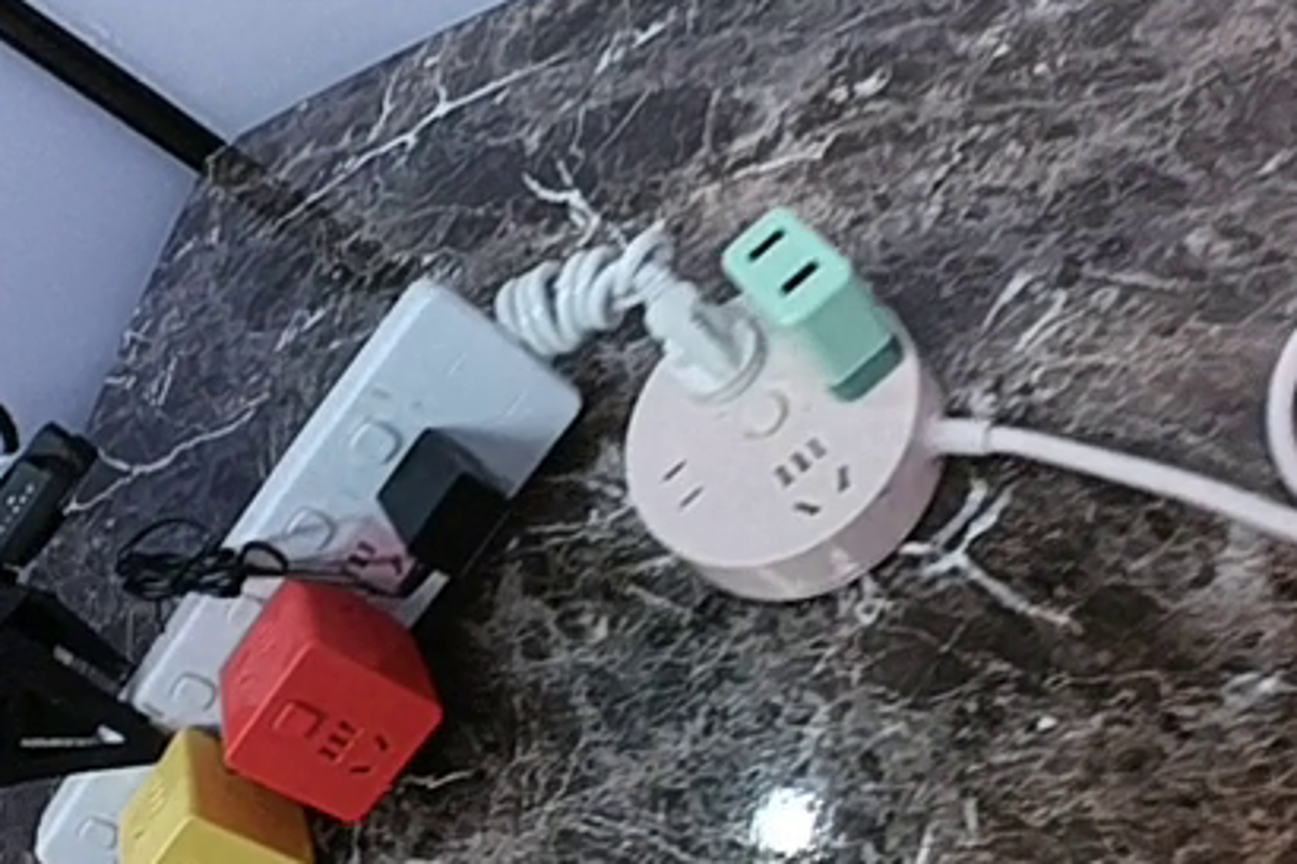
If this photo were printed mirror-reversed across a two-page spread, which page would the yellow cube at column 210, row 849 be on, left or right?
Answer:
right
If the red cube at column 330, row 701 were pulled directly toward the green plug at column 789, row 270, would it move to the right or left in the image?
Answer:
right
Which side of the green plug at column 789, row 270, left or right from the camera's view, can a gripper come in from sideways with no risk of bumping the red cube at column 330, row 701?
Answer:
right
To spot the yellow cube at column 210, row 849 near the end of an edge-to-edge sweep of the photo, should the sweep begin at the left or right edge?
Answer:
right
